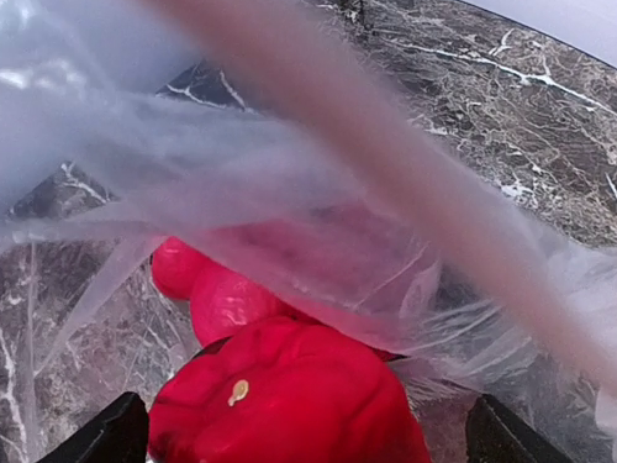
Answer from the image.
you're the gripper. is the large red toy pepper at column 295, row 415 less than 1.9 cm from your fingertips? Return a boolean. True
